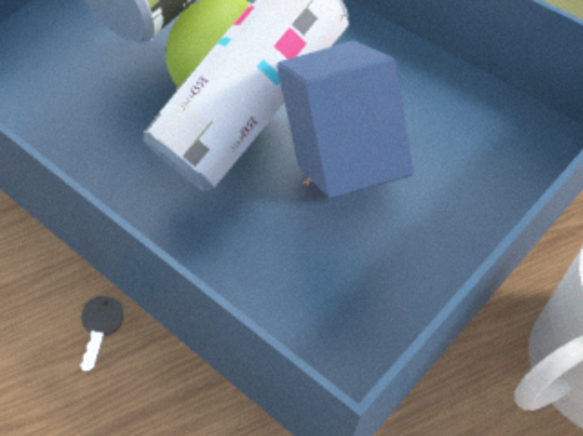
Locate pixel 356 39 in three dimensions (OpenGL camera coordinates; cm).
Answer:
(4.6, 13.0, -66.0)

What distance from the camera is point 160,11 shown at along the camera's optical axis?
0.551 metres

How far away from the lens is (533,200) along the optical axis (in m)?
0.586

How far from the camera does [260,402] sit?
0.486 meters

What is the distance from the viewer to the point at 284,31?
0.508 metres

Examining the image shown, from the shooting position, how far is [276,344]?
0.431 m

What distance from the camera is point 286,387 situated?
1.477 feet

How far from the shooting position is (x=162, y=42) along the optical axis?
2.116 feet

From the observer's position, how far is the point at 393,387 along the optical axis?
0.444 meters

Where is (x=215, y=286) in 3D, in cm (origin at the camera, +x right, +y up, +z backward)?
(-4.5, -4.0, -52.9)

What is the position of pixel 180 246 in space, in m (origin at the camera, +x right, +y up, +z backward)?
(-0.068, -0.017, -0.544)

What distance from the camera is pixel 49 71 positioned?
0.620m
